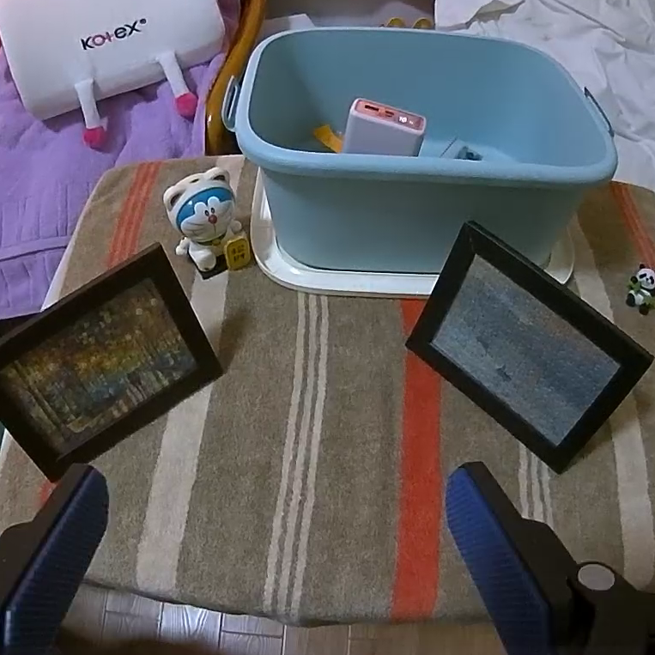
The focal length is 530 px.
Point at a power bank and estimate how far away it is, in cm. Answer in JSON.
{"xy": [386, 129], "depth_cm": 44.9}
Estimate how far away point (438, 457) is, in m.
0.410
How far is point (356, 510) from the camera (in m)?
0.392
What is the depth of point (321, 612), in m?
0.360
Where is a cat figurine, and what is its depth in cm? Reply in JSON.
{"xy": [206, 227], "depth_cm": 48.0}
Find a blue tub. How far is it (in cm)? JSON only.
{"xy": [419, 215], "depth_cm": 42.6}
